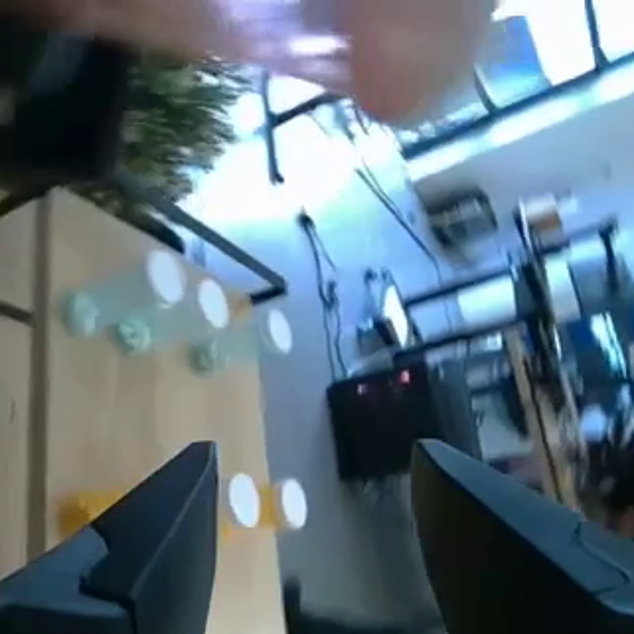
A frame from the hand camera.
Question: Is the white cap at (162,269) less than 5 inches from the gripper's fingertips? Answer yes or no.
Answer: No.

